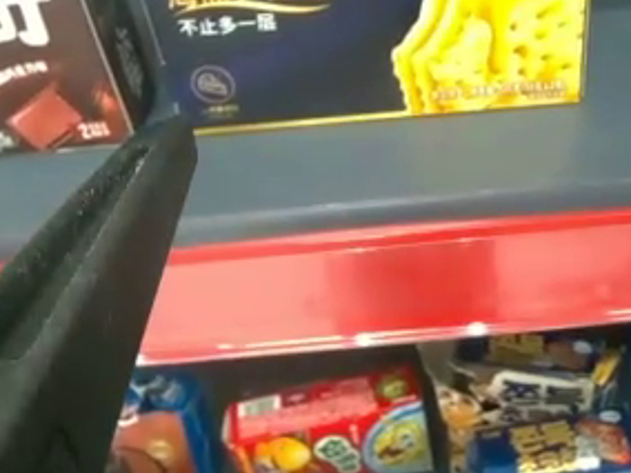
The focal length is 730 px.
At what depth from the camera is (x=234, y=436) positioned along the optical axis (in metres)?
0.60

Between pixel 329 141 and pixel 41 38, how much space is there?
117mm

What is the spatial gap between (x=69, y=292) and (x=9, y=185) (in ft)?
0.79

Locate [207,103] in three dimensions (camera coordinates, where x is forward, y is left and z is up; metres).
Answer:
(0.306, 0.044, 0.055)

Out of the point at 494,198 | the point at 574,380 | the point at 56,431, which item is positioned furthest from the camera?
the point at 574,380

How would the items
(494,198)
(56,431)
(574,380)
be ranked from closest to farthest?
(56,431) → (494,198) → (574,380)

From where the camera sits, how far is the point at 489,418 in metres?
0.56

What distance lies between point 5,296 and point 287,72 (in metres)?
0.22

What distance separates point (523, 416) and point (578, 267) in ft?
1.06

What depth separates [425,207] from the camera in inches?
10.41

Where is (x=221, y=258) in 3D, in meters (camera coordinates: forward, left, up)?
(0.265, 0.032, -0.008)

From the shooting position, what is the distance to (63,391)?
0.09 metres

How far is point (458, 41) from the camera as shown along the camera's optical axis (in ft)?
0.92

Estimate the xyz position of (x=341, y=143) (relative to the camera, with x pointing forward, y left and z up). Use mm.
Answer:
(297, -11, 38)

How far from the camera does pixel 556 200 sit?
0.848ft

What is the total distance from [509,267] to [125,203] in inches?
7.08

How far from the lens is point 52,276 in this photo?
0.314ft

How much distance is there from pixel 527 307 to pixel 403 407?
353mm

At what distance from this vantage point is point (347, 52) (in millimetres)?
287

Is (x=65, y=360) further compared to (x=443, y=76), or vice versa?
(x=443, y=76)

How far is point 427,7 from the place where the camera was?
10.73 inches

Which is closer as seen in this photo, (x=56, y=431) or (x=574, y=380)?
(x=56, y=431)
